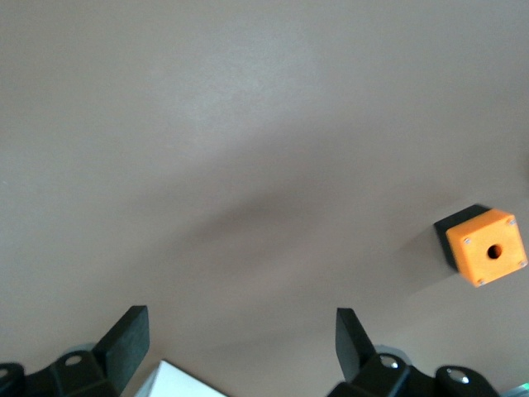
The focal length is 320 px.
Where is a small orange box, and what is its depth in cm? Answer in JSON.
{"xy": [488, 246], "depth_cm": 40.7}
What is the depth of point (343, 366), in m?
0.134
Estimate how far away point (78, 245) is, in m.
0.438
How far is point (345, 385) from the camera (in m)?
0.089
